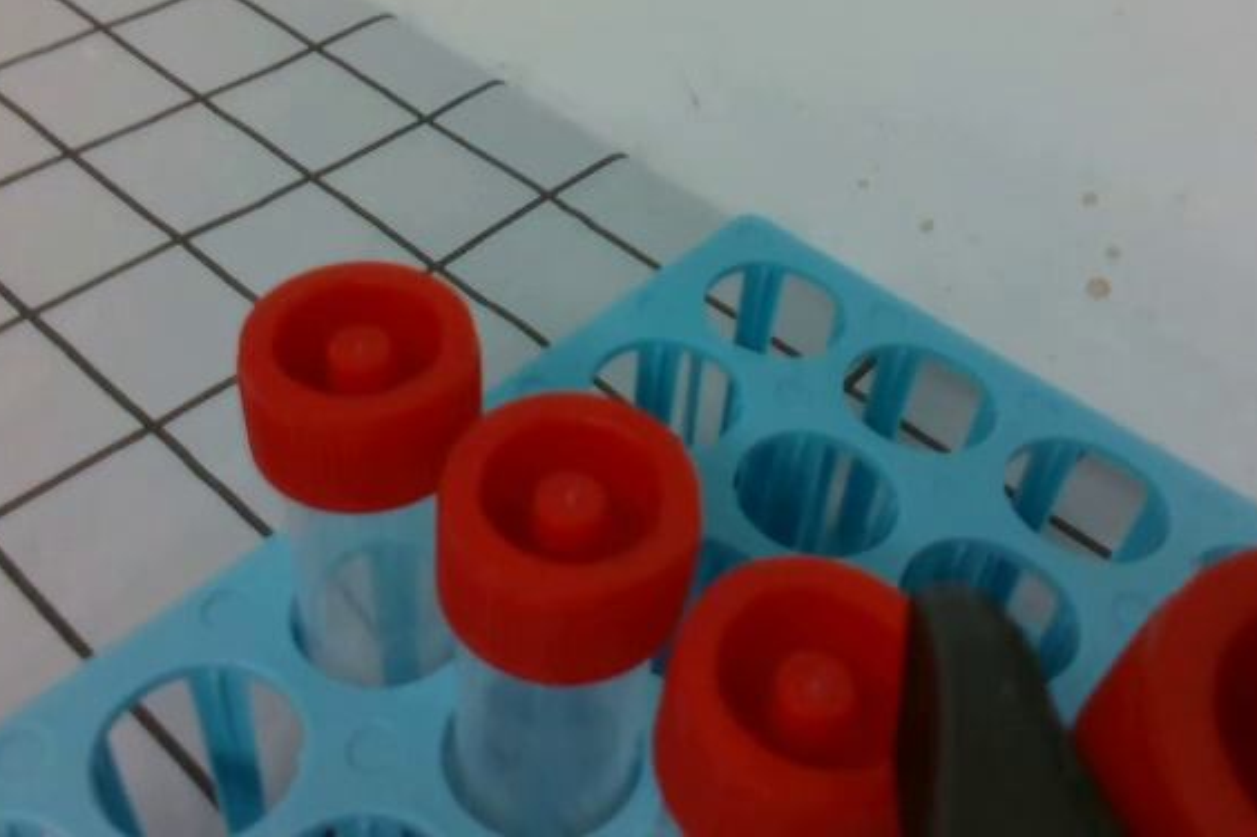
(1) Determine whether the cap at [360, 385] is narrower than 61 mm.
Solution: yes
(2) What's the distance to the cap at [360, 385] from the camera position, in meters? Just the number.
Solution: 0.16
